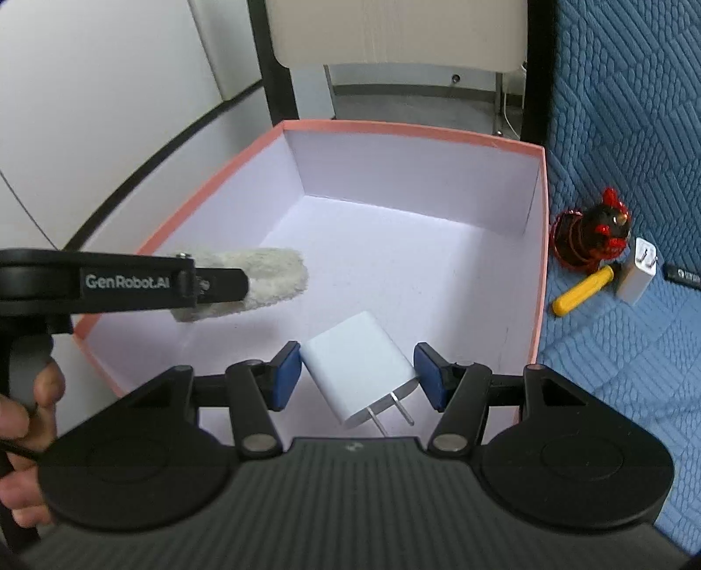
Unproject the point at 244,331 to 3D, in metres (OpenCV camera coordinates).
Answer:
(-0.114, 0.065, 0.318)

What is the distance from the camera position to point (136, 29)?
0.885 feet

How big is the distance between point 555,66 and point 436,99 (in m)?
1.589

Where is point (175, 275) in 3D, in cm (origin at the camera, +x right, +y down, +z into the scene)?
(-8.1, 0.3, 13.0)

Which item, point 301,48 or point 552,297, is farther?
point 301,48

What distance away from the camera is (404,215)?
39.2 centimetres

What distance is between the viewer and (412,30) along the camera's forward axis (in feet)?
0.833

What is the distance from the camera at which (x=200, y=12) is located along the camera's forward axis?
0.343 metres

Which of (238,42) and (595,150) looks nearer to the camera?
(595,150)

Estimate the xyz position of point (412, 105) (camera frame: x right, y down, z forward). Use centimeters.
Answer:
(30.6, -86.0, 155.4)

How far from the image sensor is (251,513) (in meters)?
0.038

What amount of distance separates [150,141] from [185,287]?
368mm

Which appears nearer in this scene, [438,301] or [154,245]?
[154,245]

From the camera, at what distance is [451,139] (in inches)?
11.64

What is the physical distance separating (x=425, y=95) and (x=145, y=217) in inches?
65.66

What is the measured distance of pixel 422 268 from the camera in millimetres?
335

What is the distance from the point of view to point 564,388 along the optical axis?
0.069 m

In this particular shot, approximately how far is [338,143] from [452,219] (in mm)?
161

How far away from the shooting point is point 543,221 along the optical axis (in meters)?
0.202

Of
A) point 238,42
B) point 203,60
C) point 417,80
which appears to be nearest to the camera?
point 203,60

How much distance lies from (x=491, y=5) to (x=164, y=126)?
439 millimetres

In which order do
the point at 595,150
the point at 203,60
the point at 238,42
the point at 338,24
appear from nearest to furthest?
the point at 595,150
the point at 338,24
the point at 203,60
the point at 238,42
